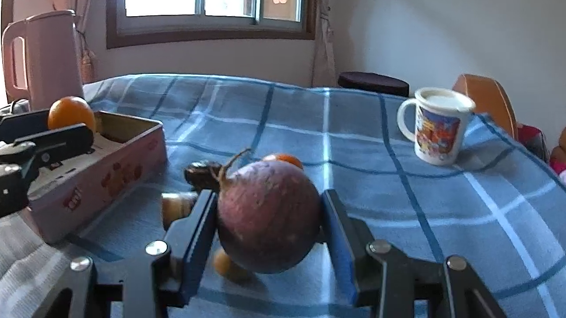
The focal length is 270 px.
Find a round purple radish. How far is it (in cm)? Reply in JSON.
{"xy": [268, 212], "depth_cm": 9.4}
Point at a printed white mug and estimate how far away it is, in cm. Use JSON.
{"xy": [444, 111], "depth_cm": 30.7}
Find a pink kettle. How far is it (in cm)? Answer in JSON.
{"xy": [50, 68], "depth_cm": 40.1}
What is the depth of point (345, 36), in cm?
255.1
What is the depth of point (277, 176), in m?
0.105
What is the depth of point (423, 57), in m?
2.091
